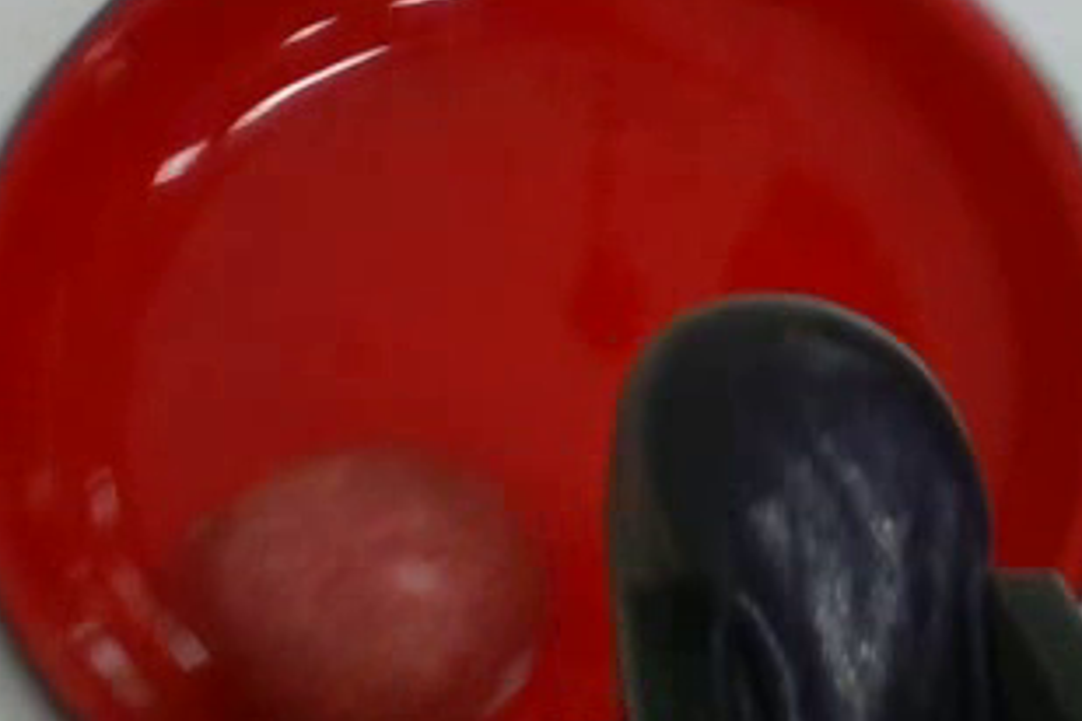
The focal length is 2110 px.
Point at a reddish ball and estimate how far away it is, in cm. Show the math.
Location: (369, 593)
Opposite edges: (220, 671), (523, 534)
Apparent span = sqrt((523 - 220)^2 + (671 - 534)^2) = 333 px
Actual span ≈ 6.3 cm
Depth = focal length * actual span / apparent span = 2110 * 6.3 / 333 = 39.9 cm
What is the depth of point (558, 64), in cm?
47.7
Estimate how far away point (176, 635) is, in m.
0.43
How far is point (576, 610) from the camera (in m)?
0.43
